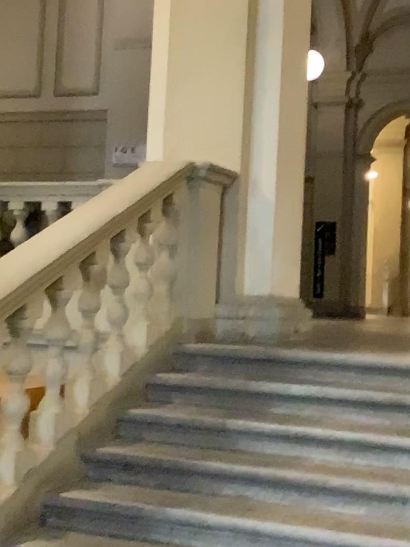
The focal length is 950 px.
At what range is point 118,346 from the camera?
4831mm

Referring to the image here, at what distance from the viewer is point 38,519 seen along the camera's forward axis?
4044 mm

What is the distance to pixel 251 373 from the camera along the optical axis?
5024 mm

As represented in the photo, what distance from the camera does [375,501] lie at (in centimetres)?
390

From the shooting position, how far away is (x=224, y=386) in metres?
4.92

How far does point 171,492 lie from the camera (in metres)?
4.09

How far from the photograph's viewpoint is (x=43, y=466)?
13.9 feet

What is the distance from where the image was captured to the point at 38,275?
4094mm
